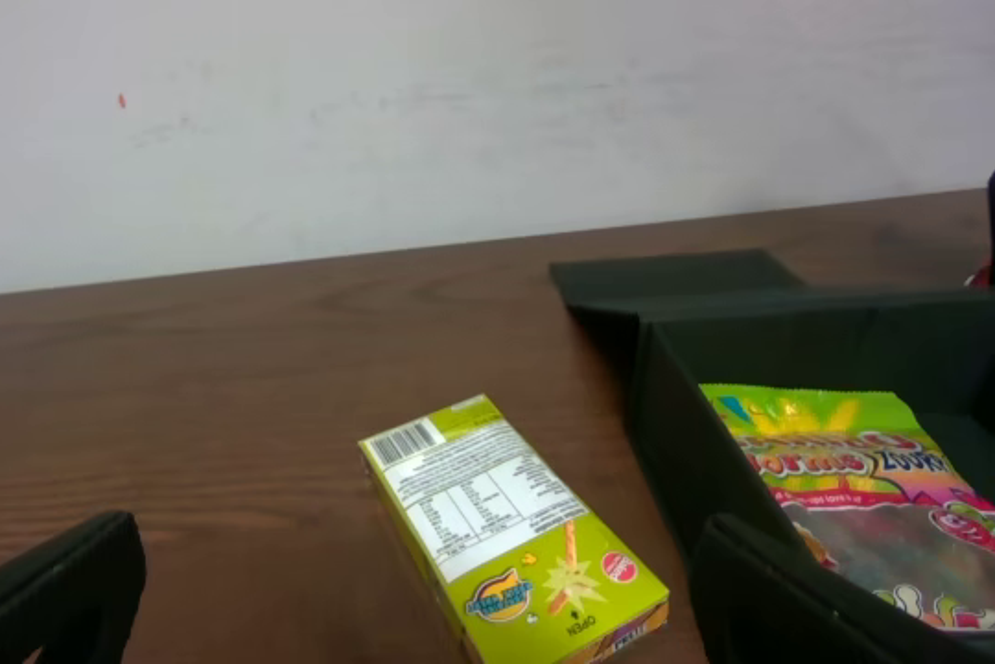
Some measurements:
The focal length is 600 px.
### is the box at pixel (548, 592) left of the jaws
No.

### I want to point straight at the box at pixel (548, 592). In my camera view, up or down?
Down.

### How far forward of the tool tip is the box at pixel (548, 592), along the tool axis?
10.0 cm.

